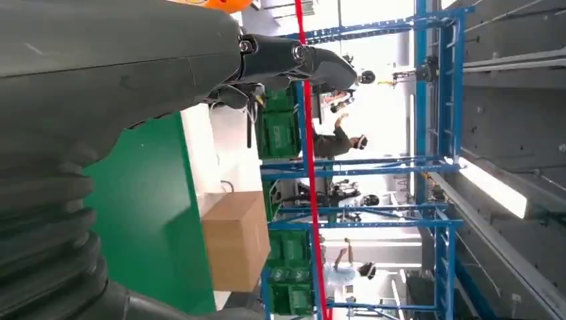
**Question:** What's the range from the camera to pixel (226, 245)?
**Answer:** 73.6 cm

**Question:** Tell me the distance from the camera to pixel (219, 287).
**Answer:** 76.9 cm

**Question:** Guess how far pixel (227, 231) is from the lens.
**Answer:** 72.8 cm

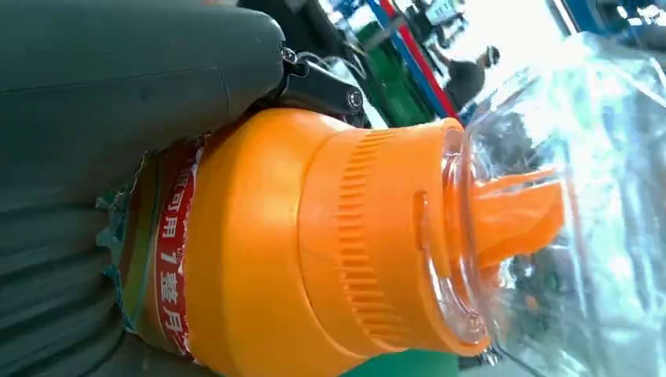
**Question:** What's the range from the camera to pixel (403, 113)?
**Answer:** 221.7 cm

**Question:** Tell me the distance from the camera to pixel (390, 111).
**Answer:** 222.2 cm

**Question:** Guess how far pixel (291, 42) is from the lens.
**Answer:** 69.5 cm

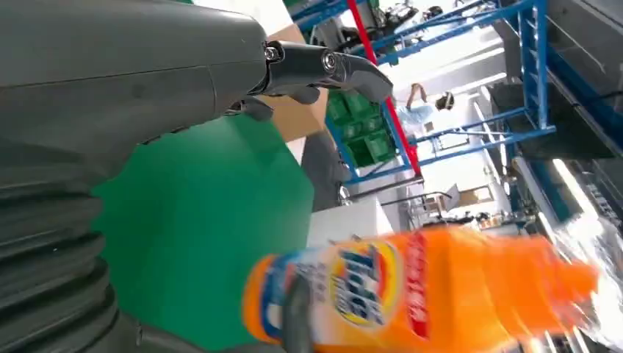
**Question:** What's the range from the camera to pixel (239, 287)?
**Answer:** 49.8 cm

**Question:** Tell me the distance from the camera to pixel (115, 268).
**Answer:** 33.5 cm

**Question:** Guess how far pixel (161, 322) is from the lens.
**Answer:** 36.1 cm

